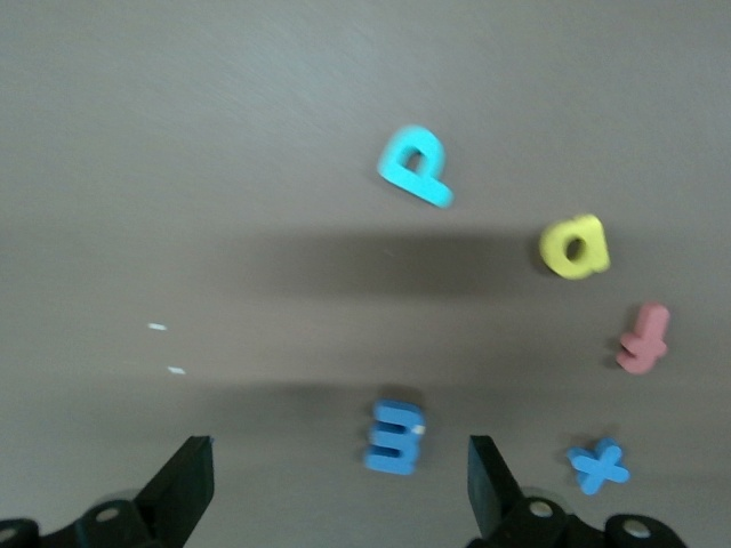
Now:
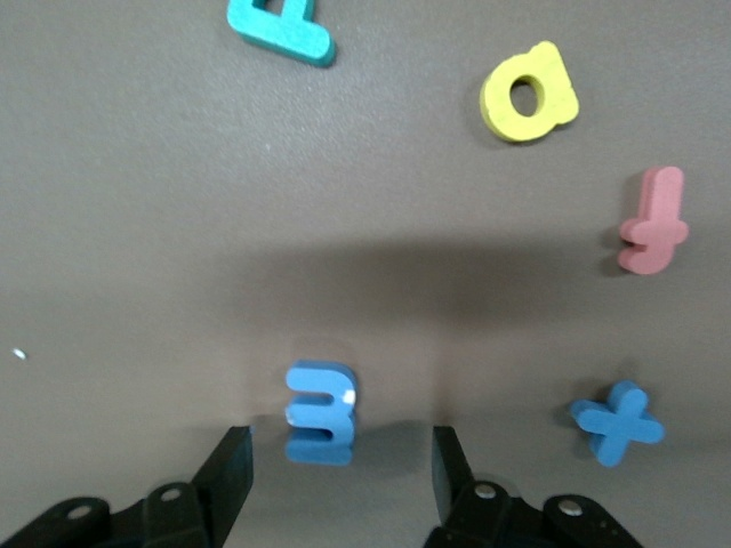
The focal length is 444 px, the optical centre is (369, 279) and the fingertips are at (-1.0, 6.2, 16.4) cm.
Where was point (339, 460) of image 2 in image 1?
[403, 471]
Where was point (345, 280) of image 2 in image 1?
[427, 351]
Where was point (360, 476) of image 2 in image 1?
[413, 483]
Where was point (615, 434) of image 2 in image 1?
[596, 474]
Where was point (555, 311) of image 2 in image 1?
[568, 385]
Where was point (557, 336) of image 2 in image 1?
[567, 403]
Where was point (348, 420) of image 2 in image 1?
[414, 445]
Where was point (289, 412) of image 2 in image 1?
[374, 436]
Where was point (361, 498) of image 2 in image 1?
[411, 498]
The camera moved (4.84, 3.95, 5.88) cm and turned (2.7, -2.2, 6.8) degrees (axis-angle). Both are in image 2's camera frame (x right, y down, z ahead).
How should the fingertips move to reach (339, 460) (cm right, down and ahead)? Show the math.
Same point in image 1: (403, 471)
Lens distortion: small
With the camera's turn undone = (403, 471) rotated by (-2.7, 2.2, -6.8) degrees = (445, 491)
Parallax in x = 445 - 339 = 106 px
Pixels from centre = 445 - 369 = 76 px
Depth = (focal length · move right - pixels from centre · move ahead) / parallax = (444 · 4.84 - 76 · 5.88) / 106 = (2148.96 - 446.88) / 106 = 1702.08 / 106 = 16.1 cm
Right of the camera = (x - centre x) · depth / focal length = (339 - 369) · 16.1 / 444 = -1.1 cm
Down from the camera = (y - centre y) · depth / focal length = (460 - 279) · 16.1 / 444 = 6.6 cm
Offset = (right, down, depth) - fingertips = (-1.1, 6.6, 16.1) - (-1.0, 6.2, 16.4) = (-0.1, 0.4, -0.3) cm
Would closing now pinch that exact spot? yes
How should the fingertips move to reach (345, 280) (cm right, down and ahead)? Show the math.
Same point in image 1: (427, 351)
Lens distortion: small
With the camera's turn undone = (427, 351) rotated by (-2.7, 2.2, -6.8) degrees = (454, 365)
Parallax in x = 454 - 345 = 109 px
Pixels from centre = 454 - 369 = 85 px
Depth = (focal length · move right - pixels from centre · move ahead) / parallax = (444 · 4.84 - 85 · 5.88) / 109 = (2148.96 - 499.8) / 109 = 1649.16 / 109 = 15.1 cm
Right of the camera = (x - centre x) · depth / focal length = (345 - 369) · 15.1 / 444 = -0.8 cm
Down from the camera = (y - centre y) · depth / focal length = (280 - 279) · 15.1 / 444 = 0.0 cm
Offset = (right, down, depth) - fingertips = (-0.8, 0.0, 15.1) - (-1.0, 6.2, 16.4) = (0.2, -6.2, -1.3) cm
Would closing now pinch that exact spot? no
